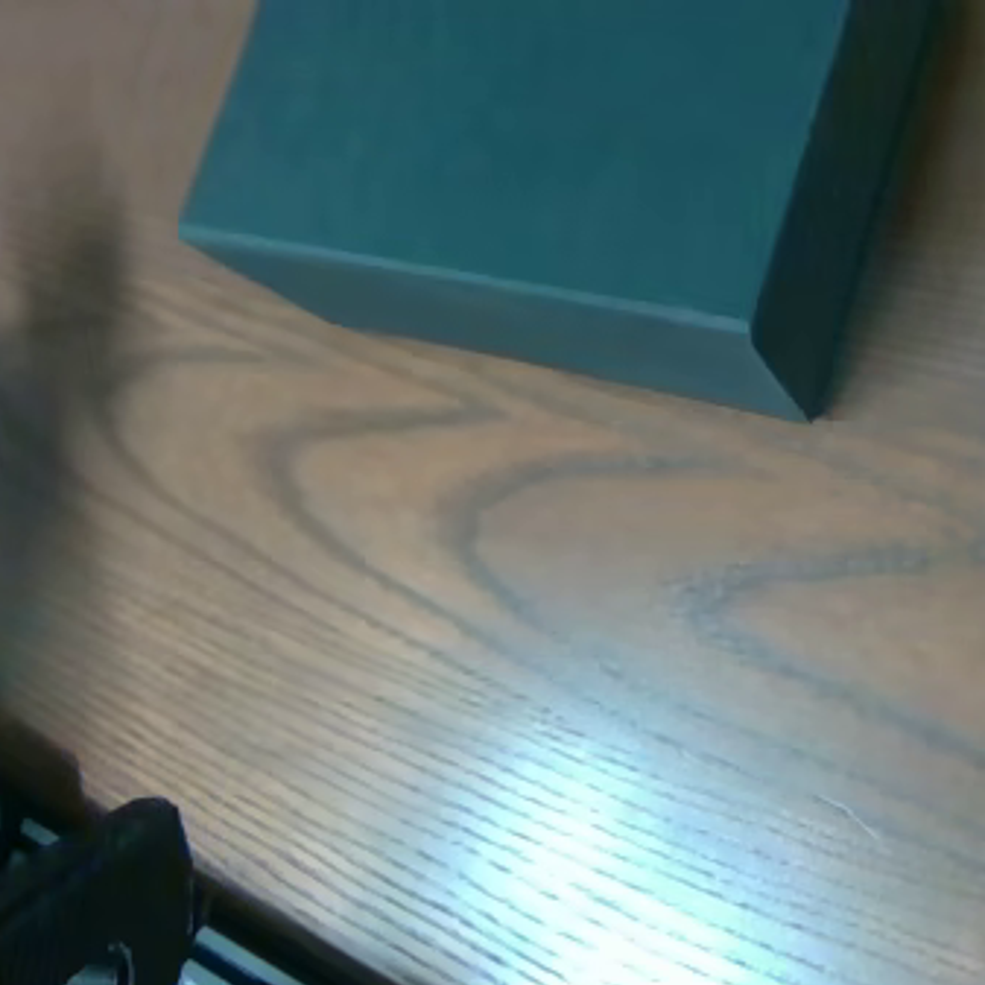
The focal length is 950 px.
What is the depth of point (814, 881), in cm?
27.9
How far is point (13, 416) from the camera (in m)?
0.446
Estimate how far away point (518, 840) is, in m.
0.316
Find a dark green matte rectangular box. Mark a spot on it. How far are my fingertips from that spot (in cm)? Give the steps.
Where the fingertips would meet: pixel (634, 869), depth ≈ 9.5 cm
Dark green matte rectangular box: pixel (559, 185), depth ≈ 24.8 cm
Forward = object depth − fingertip depth = 24.8 − 9.5 = 15.3 cm
Right of the fingertips ≈ -2.0 cm
Down from the fingertips ≈ -12.3 cm
Distance = √(forward² + right² + down²) = √(15.3² + (-2.0)² + (-12.3)²) = 19.7 cm
